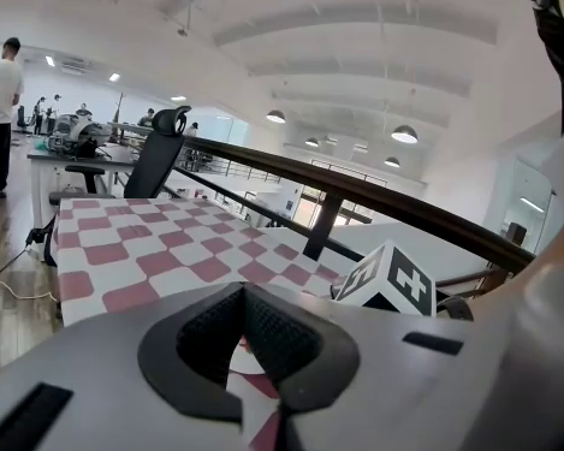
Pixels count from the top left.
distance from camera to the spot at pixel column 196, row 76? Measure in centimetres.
312 centimetres
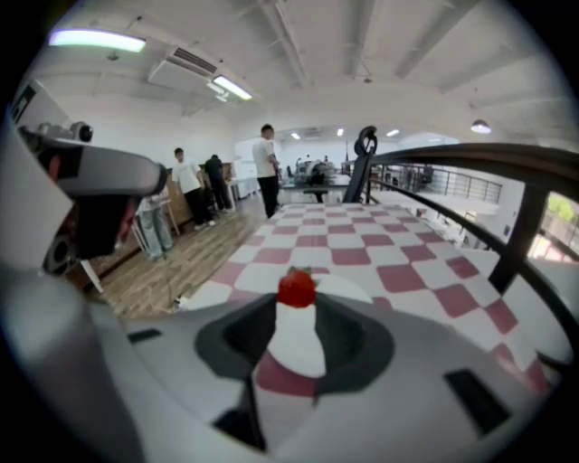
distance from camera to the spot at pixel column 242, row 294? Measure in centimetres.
21 centimetres
